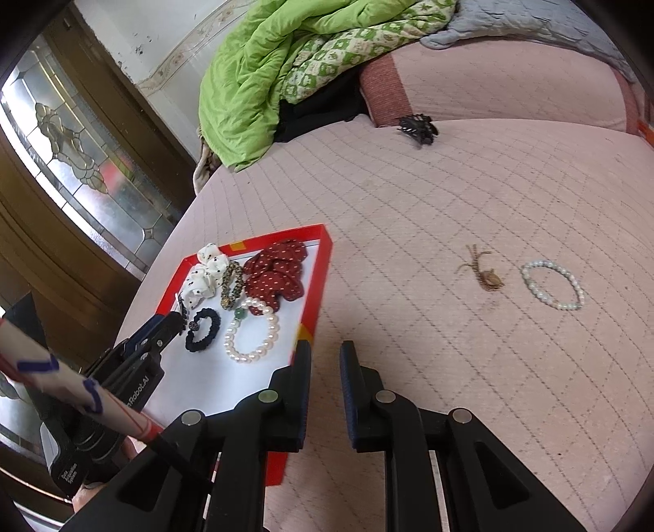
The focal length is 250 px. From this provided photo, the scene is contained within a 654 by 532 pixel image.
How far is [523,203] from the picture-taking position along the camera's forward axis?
21.1 centimetres

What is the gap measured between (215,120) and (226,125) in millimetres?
64

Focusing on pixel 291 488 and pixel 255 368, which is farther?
pixel 255 368

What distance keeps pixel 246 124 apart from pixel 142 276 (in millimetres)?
704

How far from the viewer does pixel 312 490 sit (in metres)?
0.144

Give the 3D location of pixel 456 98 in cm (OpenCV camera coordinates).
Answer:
(27.9, -38.5, 36.1)

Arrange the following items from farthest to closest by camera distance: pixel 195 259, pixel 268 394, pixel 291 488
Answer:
pixel 195 259
pixel 291 488
pixel 268 394

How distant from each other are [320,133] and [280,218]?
289 millimetres

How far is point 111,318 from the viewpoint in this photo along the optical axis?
0.675 m

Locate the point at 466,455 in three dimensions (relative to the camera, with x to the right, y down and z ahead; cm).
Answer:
(3.9, 4.7, 4.8)

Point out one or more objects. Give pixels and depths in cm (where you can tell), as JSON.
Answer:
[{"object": "pearl bracelet", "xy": [252, 332]}, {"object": "red-rimmed white tray", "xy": [323, 270], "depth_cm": 26.4}, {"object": "small pale bead bracelet", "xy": [552, 285]}, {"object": "pink bolster", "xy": [491, 86]}, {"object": "gold brooch", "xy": [484, 274], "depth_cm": 19.2}]

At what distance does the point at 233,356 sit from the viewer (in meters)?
0.240

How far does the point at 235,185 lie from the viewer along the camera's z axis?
0.555m

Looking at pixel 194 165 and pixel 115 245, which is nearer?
pixel 115 245

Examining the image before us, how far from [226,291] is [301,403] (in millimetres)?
256

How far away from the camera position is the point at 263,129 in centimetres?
53.8

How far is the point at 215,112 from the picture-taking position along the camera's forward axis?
530mm

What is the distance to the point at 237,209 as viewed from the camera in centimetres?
47.3
